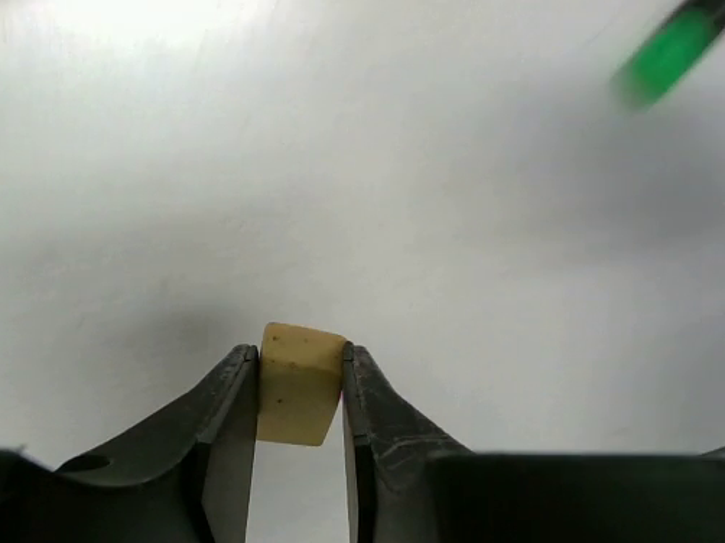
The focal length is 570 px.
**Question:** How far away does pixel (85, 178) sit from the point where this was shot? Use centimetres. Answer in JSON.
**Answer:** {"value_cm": 22.6}

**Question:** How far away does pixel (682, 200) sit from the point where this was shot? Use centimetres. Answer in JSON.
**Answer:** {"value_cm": 34.4}

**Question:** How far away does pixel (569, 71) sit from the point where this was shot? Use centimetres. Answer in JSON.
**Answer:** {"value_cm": 29.5}

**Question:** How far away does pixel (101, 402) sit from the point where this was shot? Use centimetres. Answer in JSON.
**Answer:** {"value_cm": 25.2}

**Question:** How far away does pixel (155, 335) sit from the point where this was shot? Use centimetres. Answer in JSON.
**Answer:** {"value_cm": 25.3}

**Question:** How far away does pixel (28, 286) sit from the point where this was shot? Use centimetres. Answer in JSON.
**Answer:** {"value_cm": 22.8}

